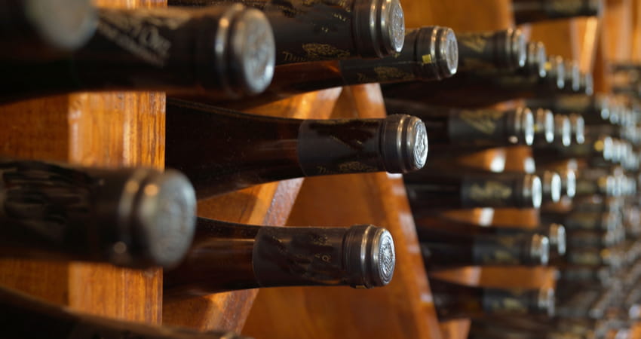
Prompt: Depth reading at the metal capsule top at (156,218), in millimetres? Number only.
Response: 322

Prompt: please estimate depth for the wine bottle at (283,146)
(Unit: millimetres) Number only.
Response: 555

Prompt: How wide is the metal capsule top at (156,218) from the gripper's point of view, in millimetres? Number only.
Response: 27

